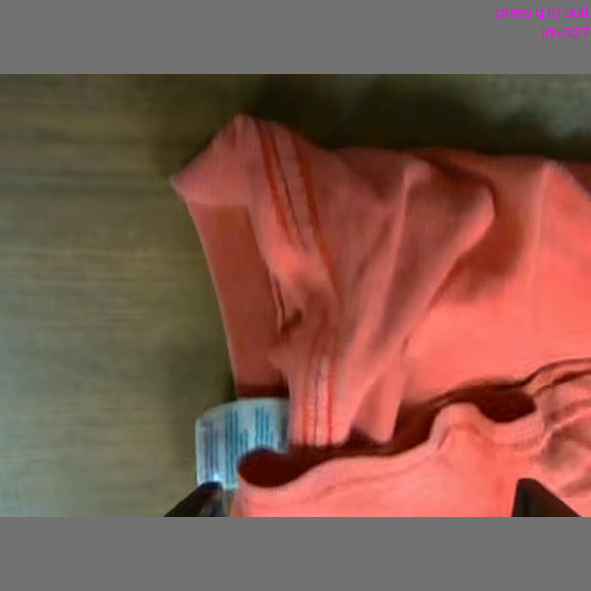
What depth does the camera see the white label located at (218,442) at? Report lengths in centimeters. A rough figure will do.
Around 17 centimetres

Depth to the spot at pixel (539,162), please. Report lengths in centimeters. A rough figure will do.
Around 14 centimetres

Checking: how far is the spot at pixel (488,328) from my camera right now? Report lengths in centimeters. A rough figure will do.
Around 15 centimetres

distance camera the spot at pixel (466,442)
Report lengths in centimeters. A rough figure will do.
Around 17 centimetres

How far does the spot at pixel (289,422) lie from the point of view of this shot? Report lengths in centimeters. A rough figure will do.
Around 16 centimetres

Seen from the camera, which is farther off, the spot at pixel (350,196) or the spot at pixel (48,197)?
The spot at pixel (48,197)

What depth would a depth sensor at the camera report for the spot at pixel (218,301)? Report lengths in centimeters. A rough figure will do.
Around 16 centimetres

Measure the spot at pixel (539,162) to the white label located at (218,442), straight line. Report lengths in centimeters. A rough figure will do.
Around 12 centimetres

